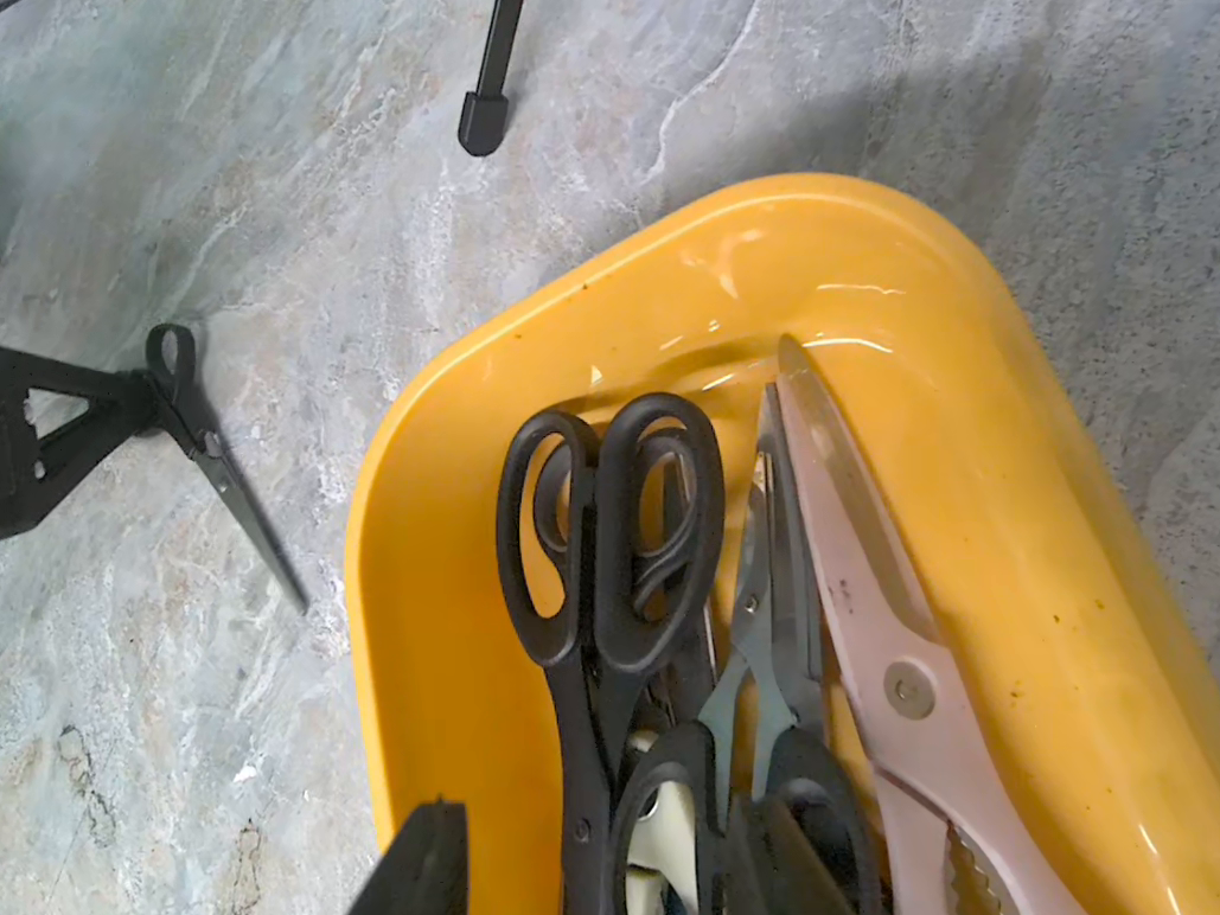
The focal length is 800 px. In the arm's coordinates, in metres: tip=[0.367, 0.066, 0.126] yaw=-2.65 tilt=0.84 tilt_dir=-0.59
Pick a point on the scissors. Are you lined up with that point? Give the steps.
Scissors: pixel (904, 677)
Where the gripper would land if lowered vertically: (786, 734)
Offset right in the picture ≈ 0.024 m
Offset up in the picture ≈ 0.012 m
Picture right, in the arm's axes = (cos(yaw), sin(yaw)) = (cos(-2.65), sin(-2.65)) = (-0.882, -0.472)
Picture up, in the arm's axes = (-sin(yaw), cos(yaw)) = (0.472, -0.882)
Move = offset right * picture right + offset up * picture up = 0.024 * (-0.882, -0.472) + 0.012 * (0.472, -0.882) = (-0.016, -0.022) m
Goal = tip + move = (0.367, 0.066) + (-0.016, -0.022) = (0.351, 0.044) m
Length of the move = sqrt((-0.016)^2 + (-0.022)^2) = 0.027 m
Lined up (within 0.02 m)? 0.027 >= 0.02, so no
